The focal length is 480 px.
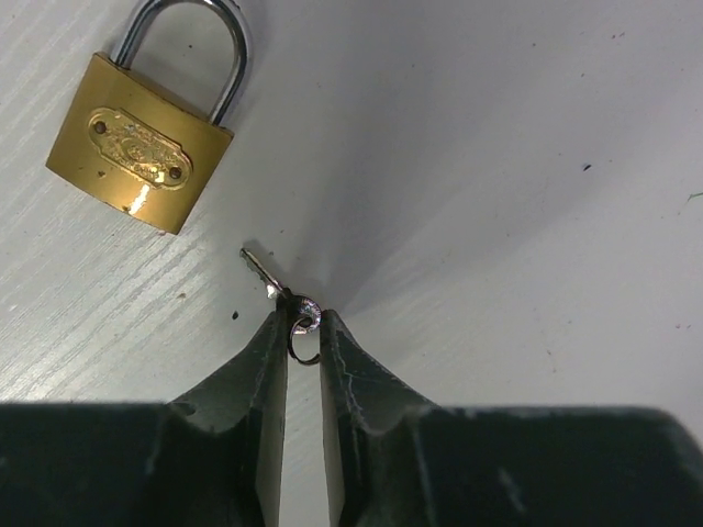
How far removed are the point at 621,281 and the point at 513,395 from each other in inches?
2.17

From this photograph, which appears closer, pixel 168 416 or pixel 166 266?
pixel 168 416

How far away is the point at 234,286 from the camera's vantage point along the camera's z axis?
0.470 ft

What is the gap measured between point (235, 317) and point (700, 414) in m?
0.192

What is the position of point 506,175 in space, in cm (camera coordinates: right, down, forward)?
(4.6, -2.6, 14.5)

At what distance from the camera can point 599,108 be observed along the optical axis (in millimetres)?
142

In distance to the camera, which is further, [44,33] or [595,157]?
[595,157]

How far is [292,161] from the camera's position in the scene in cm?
13.1

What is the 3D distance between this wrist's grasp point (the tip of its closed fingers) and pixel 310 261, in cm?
1.9

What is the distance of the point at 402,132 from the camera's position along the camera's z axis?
0.134 meters

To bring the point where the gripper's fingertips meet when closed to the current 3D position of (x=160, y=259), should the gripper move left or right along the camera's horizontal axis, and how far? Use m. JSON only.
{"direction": "left", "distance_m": 0.040}

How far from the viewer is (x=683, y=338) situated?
0.186 m

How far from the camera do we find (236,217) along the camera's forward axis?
0.134 m

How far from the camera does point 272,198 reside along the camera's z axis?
13.4cm

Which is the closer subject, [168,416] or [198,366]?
[168,416]

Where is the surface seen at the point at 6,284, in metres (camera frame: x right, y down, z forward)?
(-0.101, 0.006, 0.129)

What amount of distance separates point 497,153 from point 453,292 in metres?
0.046

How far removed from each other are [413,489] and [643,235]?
0.509ft

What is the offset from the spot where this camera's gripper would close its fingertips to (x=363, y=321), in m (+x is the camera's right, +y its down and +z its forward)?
(0.019, 0.002, 0.008)

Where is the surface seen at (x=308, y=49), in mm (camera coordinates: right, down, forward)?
(-11, -54, 120)

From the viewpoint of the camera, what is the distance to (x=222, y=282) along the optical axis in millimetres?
142

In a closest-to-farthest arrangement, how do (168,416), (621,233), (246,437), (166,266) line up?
1. (168,416)
2. (246,437)
3. (166,266)
4. (621,233)

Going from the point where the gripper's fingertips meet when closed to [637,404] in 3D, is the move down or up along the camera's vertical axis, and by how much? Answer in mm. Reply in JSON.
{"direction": "down", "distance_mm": 38}

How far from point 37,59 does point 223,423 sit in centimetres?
10.4

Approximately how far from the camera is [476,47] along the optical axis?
0.128m

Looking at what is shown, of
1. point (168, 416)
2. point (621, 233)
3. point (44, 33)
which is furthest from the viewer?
point (621, 233)

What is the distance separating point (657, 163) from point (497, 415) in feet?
0.492
